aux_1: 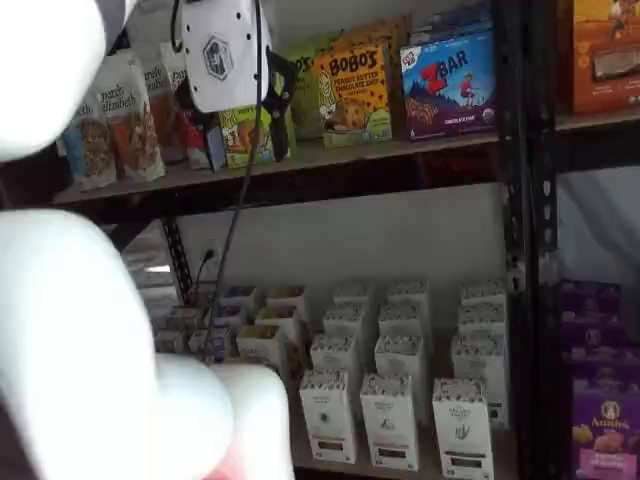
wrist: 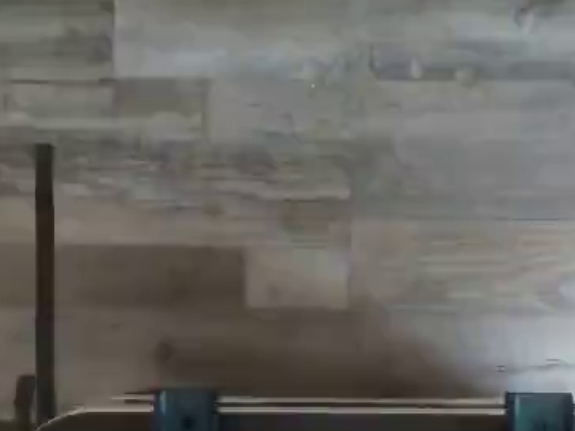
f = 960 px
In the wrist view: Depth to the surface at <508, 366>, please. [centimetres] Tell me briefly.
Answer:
It's roughly 98.4 centimeters from the lens.
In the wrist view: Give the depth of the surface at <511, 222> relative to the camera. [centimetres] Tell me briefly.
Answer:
Roughly 99.1 centimeters from the viewpoint.
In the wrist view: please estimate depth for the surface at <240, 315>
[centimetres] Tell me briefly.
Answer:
It's about 99.6 centimeters away.
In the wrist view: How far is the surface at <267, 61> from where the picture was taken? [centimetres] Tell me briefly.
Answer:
Approximately 100.8 centimeters.
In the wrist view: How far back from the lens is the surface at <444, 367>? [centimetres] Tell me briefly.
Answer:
98.6 centimeters or so.
